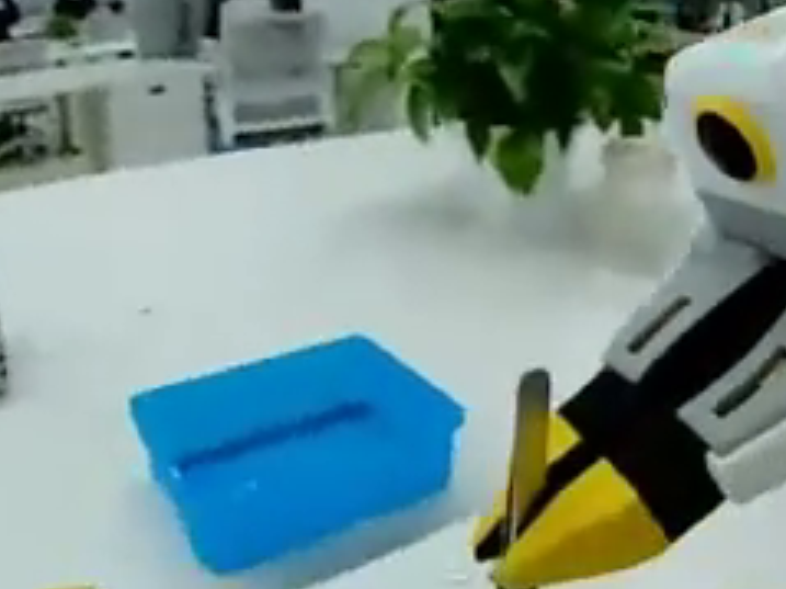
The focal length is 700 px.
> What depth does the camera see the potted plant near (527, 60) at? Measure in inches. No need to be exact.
27 in
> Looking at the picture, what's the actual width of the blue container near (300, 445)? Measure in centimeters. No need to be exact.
18 cm
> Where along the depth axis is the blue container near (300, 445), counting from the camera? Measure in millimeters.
437 mm
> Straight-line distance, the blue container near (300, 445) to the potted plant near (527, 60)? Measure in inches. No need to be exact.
18 in
